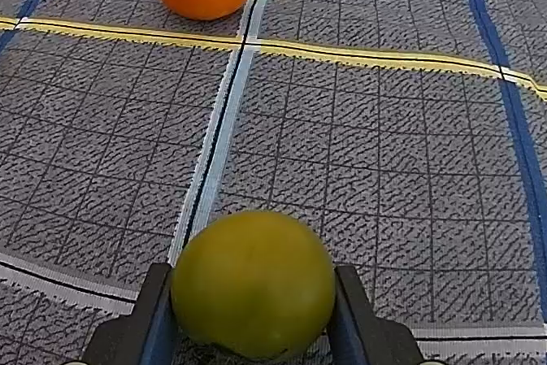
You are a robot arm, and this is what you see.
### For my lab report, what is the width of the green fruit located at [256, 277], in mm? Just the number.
34

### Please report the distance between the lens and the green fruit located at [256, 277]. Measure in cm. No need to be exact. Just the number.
10

